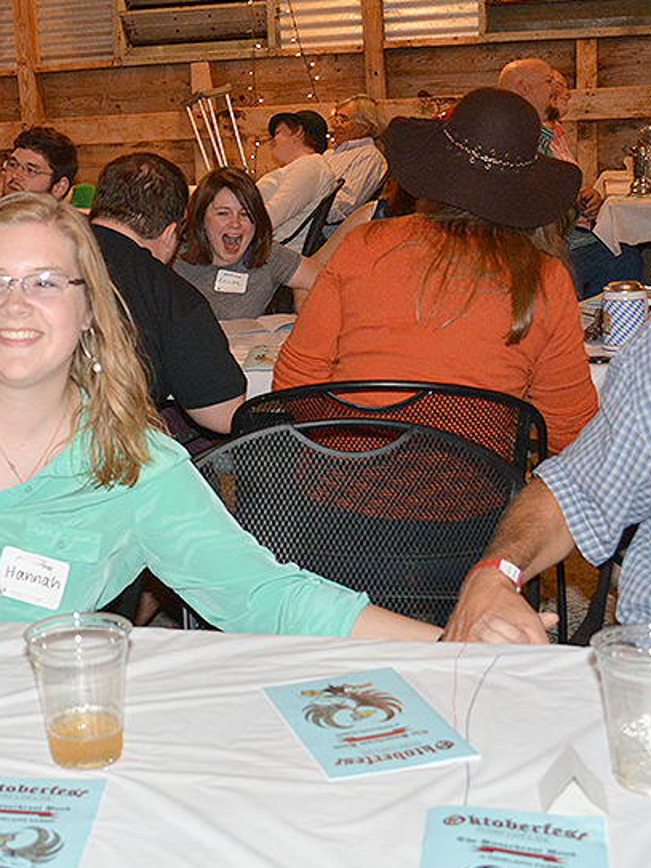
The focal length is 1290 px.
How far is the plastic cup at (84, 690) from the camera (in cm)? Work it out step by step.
Endpoints: (77, 611), (77, 769)
Real size ≈ 17.7 cm
Size in pixels = 769 − 611 = 158 px
Distance = focal length × real size ÷ size in pixels = 1290 × 17.7 ÷ 158 = 144.5 cm
